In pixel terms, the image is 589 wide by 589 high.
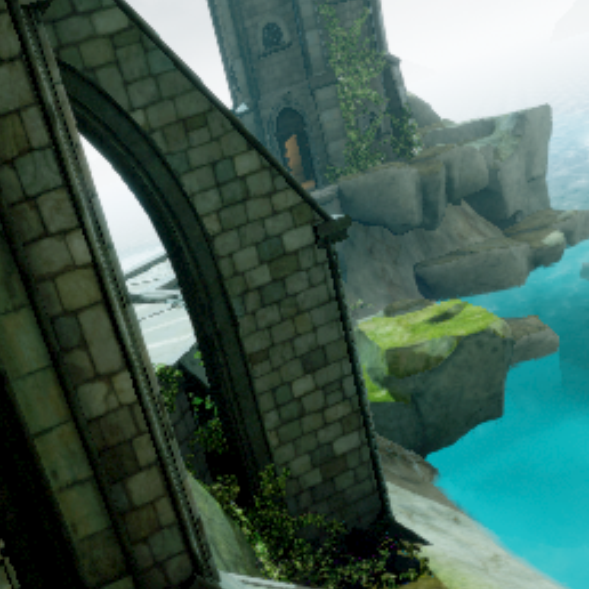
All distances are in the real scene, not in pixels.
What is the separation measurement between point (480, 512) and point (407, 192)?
689 inches

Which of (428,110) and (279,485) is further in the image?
(428,110)

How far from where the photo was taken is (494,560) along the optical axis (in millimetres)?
12858

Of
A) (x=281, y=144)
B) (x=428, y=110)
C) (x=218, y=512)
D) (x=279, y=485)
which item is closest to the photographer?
(x=218, y=512)

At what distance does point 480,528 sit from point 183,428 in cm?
639

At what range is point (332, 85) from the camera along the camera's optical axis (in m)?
32.1

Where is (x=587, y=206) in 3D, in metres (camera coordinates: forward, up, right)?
(78.91, 7.20, 26.71)

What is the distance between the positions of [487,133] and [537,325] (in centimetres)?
1760

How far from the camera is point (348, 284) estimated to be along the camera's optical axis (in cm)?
3069

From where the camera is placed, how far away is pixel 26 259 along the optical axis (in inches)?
205

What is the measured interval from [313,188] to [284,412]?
24670 mm

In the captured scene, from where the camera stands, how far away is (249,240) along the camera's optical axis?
10.6 m

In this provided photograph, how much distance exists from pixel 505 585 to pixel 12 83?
33.4ft

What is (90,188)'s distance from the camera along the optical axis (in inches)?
223

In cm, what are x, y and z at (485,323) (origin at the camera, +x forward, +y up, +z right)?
(1736, -79, 403)

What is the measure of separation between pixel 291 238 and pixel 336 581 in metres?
5.13

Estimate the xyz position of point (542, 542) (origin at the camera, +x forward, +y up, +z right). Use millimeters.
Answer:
(14372, -4792, 4628)

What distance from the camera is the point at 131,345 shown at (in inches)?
228

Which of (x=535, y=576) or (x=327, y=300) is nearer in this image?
(x=327, y=300)

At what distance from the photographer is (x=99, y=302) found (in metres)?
5.56

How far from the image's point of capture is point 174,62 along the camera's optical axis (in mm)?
9863

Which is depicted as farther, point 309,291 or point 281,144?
point 281,144

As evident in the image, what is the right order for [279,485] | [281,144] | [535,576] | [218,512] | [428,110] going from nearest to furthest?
1. [218,512]
2. [279,485]
3. [535,576]
4. [281,144]
5. [428,110]
